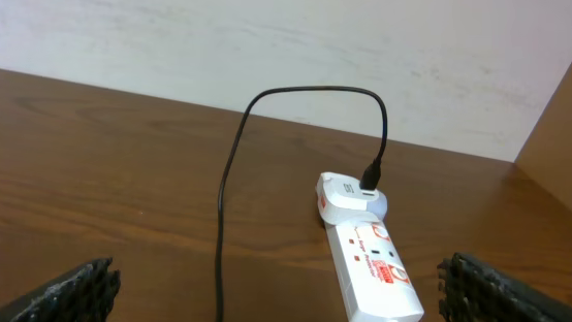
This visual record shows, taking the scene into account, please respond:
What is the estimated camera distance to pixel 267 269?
1.023 feet

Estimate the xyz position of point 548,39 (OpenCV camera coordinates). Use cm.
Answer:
(44.6, -20.6, 58.8)

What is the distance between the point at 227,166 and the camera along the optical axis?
1.265 ft

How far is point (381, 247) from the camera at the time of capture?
0.34m

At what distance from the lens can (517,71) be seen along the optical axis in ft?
2.01

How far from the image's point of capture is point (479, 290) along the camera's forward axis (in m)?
0.08

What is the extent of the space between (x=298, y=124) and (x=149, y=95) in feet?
0.91

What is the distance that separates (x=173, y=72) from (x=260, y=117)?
170 mm

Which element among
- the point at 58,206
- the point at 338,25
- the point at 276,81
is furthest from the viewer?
the point at 276,81

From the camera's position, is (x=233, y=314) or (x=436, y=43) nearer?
(x=233, y=314)

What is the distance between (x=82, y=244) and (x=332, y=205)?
0.24 m

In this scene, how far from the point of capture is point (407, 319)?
0.905ft

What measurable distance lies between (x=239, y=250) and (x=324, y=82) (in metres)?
0.38

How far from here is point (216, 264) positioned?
30.2 centimetres

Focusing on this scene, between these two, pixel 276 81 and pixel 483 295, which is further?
pixel 276 81

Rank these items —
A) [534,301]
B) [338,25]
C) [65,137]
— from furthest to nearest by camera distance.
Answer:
[338,25] → [65,137] → [534,301]

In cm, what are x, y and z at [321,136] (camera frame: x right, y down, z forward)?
(6.2, -4.3, 59.8)

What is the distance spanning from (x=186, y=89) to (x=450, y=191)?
1.546 feet

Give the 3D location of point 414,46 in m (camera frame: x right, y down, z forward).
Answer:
(0.218, -0.194, 0.580)

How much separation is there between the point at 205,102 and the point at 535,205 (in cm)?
57.7

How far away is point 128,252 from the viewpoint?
0.962 feet

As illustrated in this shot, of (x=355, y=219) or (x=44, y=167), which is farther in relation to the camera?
(x=44, y=167)

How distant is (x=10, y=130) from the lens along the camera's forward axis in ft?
1.37
